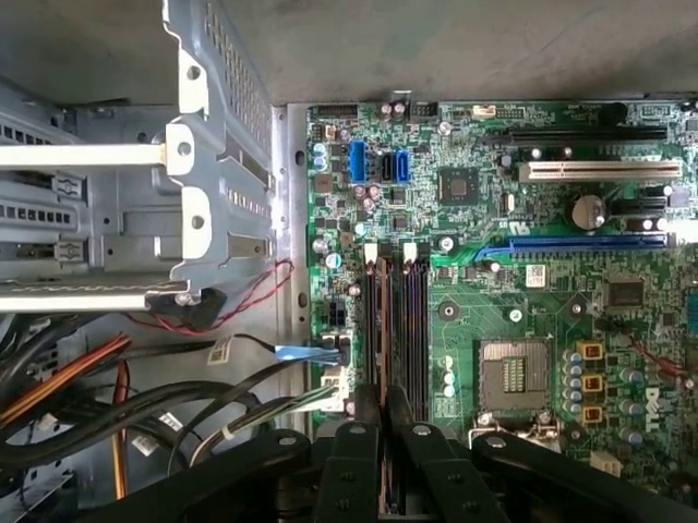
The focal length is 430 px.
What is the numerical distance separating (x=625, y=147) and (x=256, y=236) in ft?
0.702

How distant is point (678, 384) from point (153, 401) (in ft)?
0.969

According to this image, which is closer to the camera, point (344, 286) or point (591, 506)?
point (591, 506)

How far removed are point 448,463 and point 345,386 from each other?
149 mm

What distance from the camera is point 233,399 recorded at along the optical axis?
0.215 m

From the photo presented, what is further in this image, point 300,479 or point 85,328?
point 85,328

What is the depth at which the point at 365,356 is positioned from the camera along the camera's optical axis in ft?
0.805

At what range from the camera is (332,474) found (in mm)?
89

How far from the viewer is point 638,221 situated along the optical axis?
250 mm

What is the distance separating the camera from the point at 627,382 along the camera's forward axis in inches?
9.99

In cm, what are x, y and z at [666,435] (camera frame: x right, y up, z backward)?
(18.9, -10.1, -25.4)

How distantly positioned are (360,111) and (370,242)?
75 mm

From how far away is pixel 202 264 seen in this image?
12.4 centimetres

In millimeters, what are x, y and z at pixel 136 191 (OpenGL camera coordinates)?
(-129, 45, -260)

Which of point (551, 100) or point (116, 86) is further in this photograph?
point (551, 100)

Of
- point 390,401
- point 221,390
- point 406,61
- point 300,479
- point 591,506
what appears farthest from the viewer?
point 221,390

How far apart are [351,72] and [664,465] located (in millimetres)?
288

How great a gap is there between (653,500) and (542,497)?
0.071ft

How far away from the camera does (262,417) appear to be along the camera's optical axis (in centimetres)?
19.8

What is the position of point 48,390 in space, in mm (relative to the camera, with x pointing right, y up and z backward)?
(-138, -57, -196)

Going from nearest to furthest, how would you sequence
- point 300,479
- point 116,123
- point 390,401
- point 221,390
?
point 300,479
point 390,401
point 221,390
point 116,123

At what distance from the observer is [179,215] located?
0.261m

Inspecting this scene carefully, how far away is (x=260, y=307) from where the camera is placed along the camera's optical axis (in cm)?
26.1
